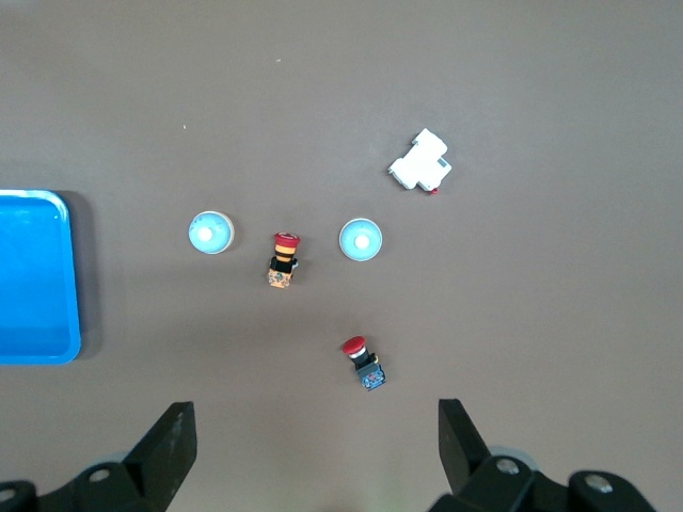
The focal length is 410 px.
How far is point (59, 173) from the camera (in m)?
0.61
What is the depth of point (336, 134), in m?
0.60
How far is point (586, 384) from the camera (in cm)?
66.2
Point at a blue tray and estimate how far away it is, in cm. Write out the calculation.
Location: (38, 308)
Endpoints: (40, 190), (40, 364)
Size in the image = 364 − 190 = 174 px
True size ≈ 26.2 cm
Depth = focal length × true size ÷ size in the image = 410 × 26.2 ÷ 174 = 61.7 cm
